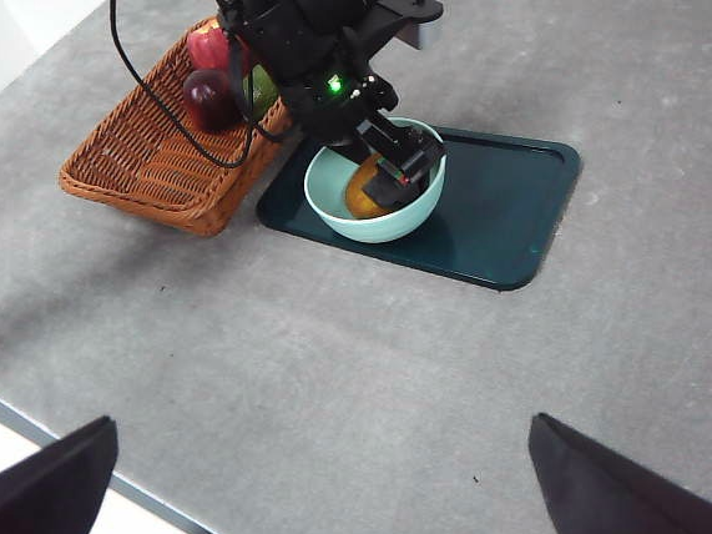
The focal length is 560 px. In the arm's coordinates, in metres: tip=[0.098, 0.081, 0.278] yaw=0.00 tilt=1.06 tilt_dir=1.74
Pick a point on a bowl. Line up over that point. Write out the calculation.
Bowl: at (332, 216)
Where the gripper would land: below the picture
Offset right in the picture: about -0.056 m
Offset up in the picture: about 0.298 m
Picture right, in the arm's axes = (cos(yaw), sin(yaw)) = (cos(0.00), sin(0.00)) = (1.000, 0.000)
Picture up, in the arm's axes = (-sin(yaw), cos(yaw)) = (0.000, 1.000)
Move = offset right * picture right + offset up * picture up = -0.056 * (1.000, 0.000) + 0.298 * (0.000, 1.000) = (-0.056, 0.298) m
New position = tip + move = (0.098, 0.081) + (-0.056, 0.298) = (0.042, 0.379) m
Distance to move = sqrt((-0.056)^2 + 0.298^2) = 0.303 m
Lined up already (within 0.02 m)? 0.303 >= 0.02, so no
